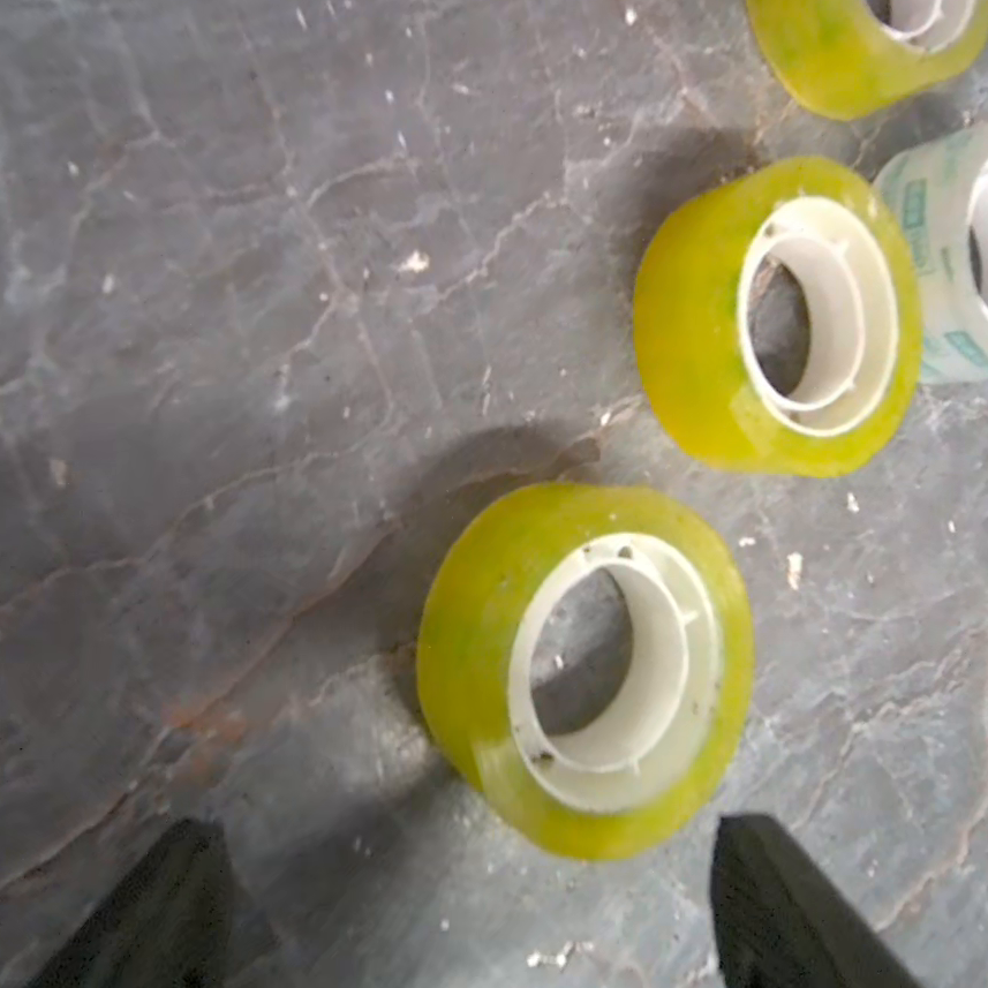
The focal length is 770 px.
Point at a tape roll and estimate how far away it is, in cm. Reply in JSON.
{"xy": [598, 789], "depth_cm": 10.8}
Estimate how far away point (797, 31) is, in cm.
13.6
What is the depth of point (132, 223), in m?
0.098
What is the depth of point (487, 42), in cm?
11.9
